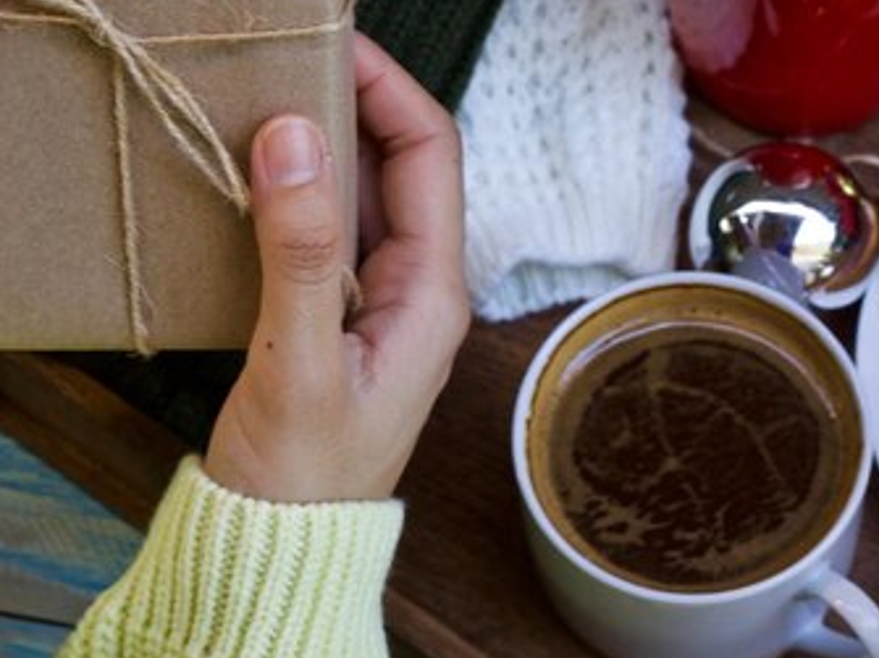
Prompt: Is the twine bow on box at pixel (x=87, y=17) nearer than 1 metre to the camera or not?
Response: Yep

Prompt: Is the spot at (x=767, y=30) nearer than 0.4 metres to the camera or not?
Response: Nope

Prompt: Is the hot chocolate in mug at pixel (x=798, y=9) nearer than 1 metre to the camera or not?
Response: Yep

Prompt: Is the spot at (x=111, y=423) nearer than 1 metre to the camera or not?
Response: Yep

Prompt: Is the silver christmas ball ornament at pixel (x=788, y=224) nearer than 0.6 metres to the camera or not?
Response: Nope

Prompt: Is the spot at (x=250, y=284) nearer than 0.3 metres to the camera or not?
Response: Nope

